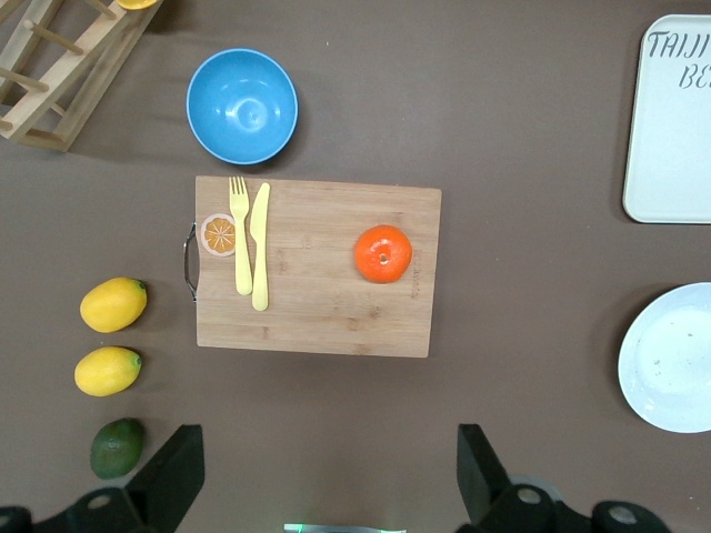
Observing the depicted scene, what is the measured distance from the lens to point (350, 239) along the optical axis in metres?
0.585

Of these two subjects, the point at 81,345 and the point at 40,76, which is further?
the point at 81,345

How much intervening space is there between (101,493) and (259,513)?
2.134 feet

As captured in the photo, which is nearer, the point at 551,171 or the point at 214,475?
the point at 551,171

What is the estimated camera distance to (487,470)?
11.7 cm

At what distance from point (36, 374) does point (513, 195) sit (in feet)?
2.403

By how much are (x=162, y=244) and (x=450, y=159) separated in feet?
1.358

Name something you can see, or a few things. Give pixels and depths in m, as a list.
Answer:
- avocado [117, 446]: 0.585 m

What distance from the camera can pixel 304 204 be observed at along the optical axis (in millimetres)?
578

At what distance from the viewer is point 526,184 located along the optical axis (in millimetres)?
591

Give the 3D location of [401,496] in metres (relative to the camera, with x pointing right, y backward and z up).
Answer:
(0.066, -0.660, -0.349)

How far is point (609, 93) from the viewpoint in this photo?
1.880ft

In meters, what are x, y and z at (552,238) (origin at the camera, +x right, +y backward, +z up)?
(0.272, -0.603, 0.046)

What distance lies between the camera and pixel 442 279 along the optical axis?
2.000 ft

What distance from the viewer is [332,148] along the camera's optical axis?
58.0cm

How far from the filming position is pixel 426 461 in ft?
2.140

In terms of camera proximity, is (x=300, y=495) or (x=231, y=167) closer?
(x=231, y=167)

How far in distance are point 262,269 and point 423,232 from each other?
0.225 metres
